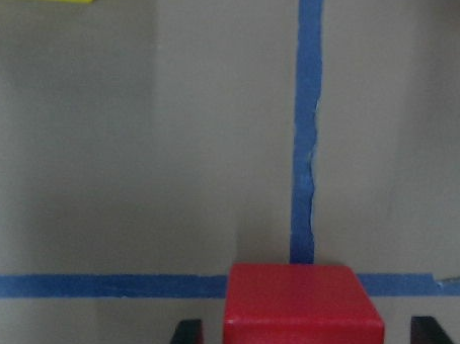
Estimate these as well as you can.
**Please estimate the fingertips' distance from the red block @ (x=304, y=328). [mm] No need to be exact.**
21 millimeters

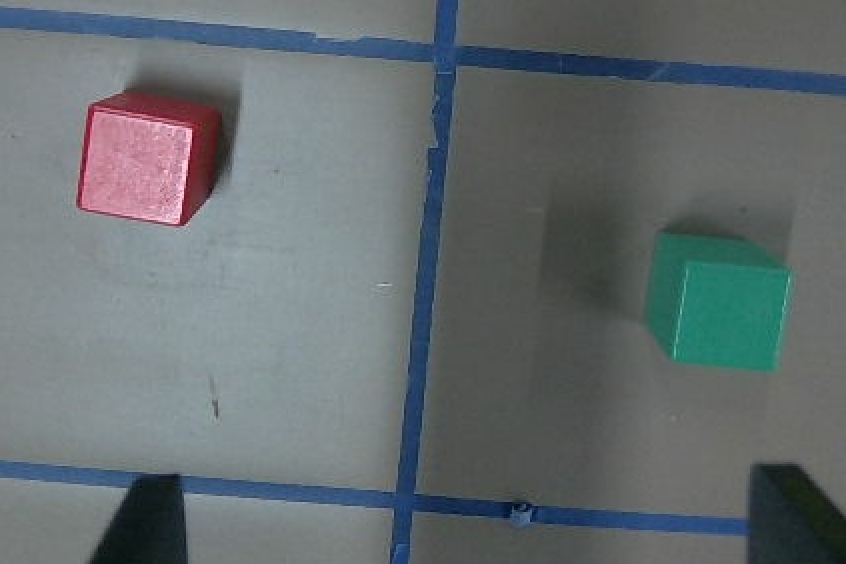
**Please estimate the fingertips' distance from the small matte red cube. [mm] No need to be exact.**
277 millimeters

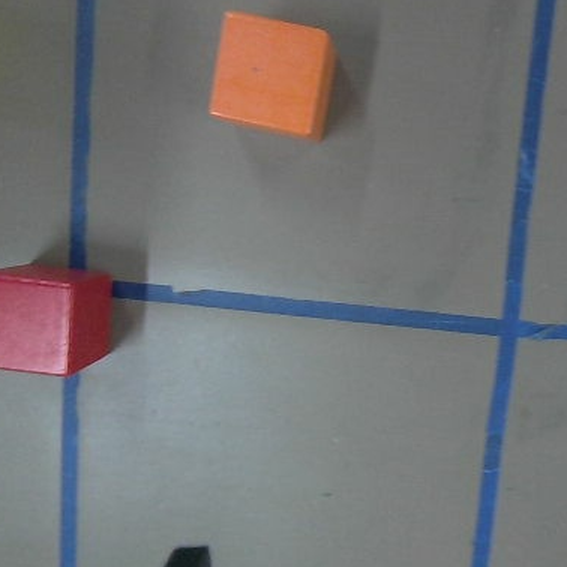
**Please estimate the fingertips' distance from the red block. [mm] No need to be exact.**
261 millimeters

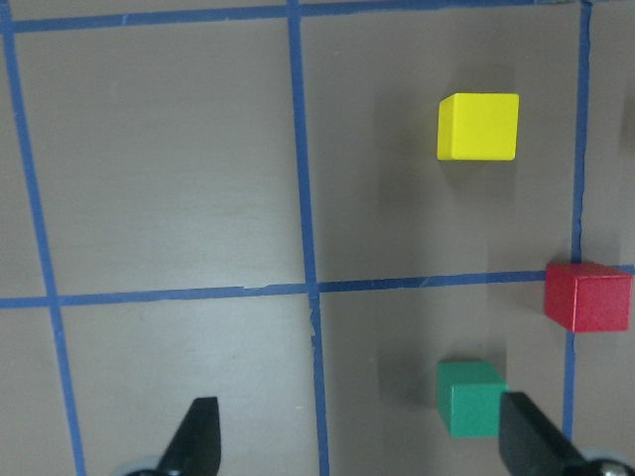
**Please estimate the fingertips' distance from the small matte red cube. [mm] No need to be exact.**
296 millimeters

